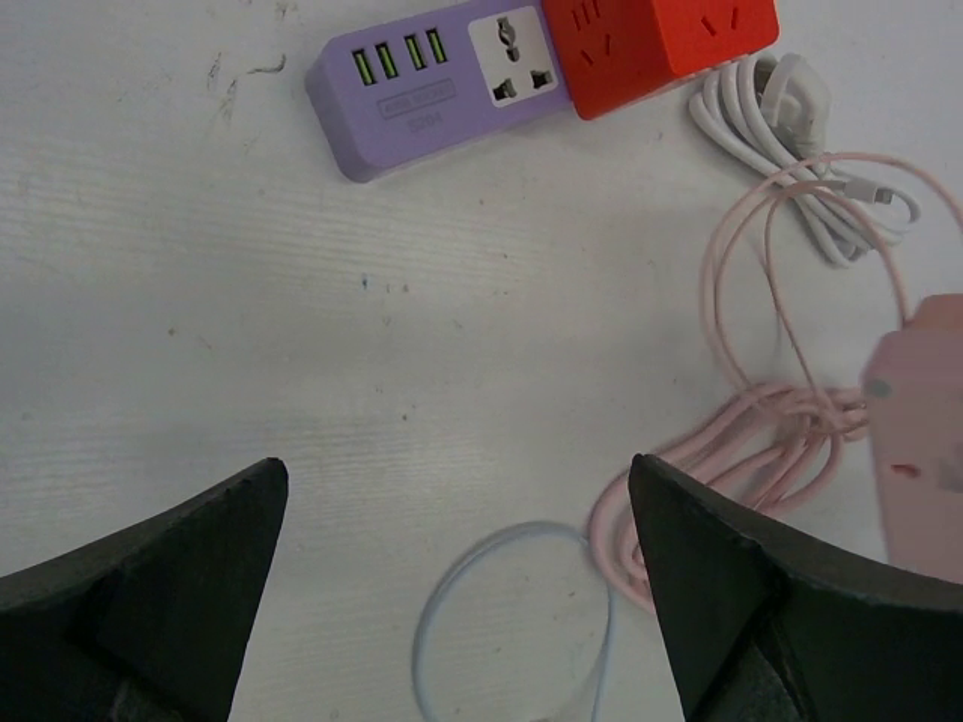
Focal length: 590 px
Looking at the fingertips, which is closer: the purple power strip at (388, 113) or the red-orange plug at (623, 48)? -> purple power strip
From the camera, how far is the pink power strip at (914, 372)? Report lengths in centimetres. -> 20.2
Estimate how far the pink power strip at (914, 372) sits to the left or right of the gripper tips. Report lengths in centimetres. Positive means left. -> -15.6
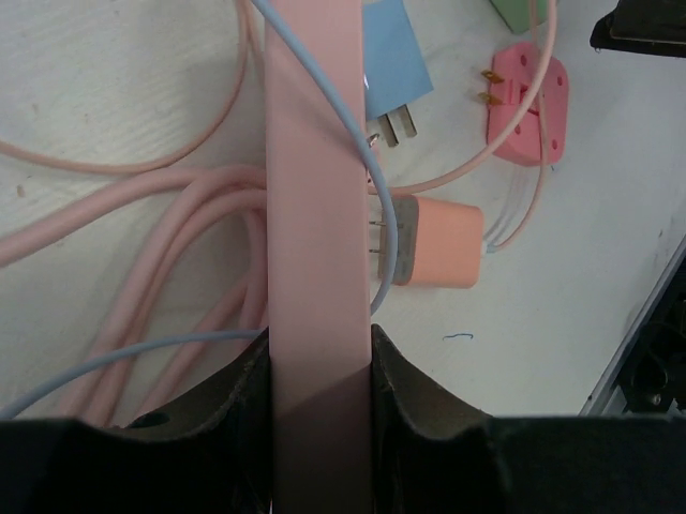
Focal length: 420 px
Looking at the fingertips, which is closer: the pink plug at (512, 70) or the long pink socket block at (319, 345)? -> long pink socket block
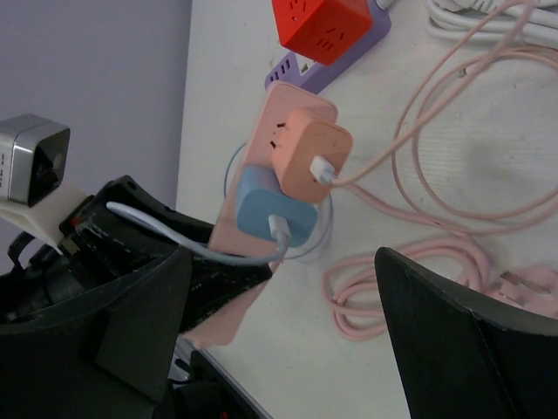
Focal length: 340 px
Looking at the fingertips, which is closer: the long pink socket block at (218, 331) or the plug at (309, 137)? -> plug
